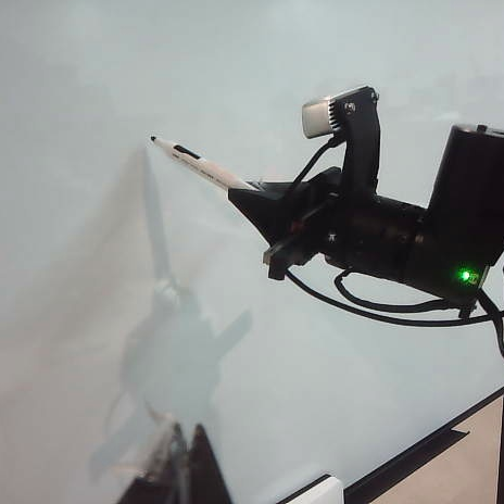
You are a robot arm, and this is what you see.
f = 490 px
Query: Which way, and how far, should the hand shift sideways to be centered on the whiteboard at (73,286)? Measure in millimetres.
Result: left 143 millimetres
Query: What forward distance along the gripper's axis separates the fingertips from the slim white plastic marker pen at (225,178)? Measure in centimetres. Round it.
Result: about 33 centimetres
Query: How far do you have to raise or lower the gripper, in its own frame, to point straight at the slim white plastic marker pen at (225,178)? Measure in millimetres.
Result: down 75 millimetres
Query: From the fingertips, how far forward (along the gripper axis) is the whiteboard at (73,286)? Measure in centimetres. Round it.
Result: about 32 centimetres
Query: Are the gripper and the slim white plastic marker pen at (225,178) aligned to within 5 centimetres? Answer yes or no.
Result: no
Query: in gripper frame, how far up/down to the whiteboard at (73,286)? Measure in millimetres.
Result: down 179 millimetres
